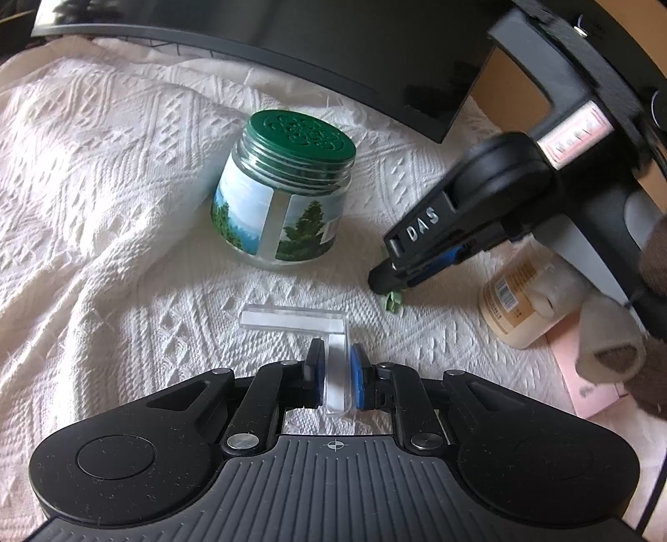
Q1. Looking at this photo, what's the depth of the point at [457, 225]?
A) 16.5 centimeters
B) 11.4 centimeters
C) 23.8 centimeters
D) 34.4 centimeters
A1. B

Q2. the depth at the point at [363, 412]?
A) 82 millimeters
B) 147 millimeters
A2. B

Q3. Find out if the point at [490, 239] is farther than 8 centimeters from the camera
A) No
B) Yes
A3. B

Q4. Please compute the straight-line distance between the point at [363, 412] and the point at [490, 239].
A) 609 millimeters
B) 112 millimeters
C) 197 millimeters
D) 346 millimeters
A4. B

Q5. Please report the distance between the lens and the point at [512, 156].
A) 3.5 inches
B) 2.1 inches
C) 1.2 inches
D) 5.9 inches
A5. A

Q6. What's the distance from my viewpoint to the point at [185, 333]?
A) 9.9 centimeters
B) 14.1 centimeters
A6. B

